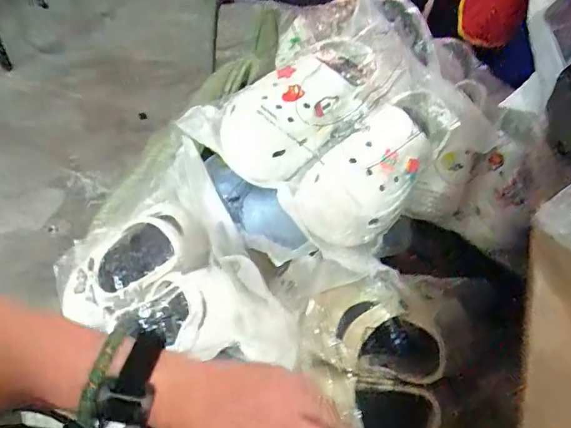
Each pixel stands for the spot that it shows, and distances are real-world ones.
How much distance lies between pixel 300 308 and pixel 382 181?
17.6cm

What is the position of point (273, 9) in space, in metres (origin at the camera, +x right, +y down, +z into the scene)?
(-0.015, -0.255, 0.604)

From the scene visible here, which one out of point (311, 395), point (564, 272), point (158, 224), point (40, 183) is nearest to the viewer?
point (311, 395)

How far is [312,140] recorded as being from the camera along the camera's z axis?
570mm

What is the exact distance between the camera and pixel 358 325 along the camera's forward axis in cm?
53.3

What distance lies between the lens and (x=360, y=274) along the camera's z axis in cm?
57.0

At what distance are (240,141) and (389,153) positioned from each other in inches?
6.68

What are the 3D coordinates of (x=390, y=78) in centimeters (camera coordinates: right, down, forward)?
(12.8, -16.5, 59.4)

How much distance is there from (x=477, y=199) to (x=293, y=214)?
0.970ft

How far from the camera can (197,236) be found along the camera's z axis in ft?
2.034

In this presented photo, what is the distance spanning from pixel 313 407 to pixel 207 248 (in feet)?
1.038

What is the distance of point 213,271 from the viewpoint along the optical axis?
59.7 cm

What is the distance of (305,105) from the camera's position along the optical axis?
56.4 centimetres

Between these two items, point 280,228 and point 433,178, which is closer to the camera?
point 280,228

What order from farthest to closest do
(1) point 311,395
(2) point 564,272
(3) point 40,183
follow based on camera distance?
1. (3) point 40,183
2. (2) point 564,272
3. (1) point 311,395

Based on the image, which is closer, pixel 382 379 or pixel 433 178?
pixel 382 379

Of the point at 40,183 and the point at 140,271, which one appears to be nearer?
the point at 140,271

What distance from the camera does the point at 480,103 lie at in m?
0.737

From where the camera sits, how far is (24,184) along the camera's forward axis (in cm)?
119.5

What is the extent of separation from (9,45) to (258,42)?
4.348 ft

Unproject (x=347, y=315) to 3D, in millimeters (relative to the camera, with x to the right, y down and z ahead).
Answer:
(69, 113, 543)

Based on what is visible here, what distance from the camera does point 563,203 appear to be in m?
0.437

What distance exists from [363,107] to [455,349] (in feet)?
1.022
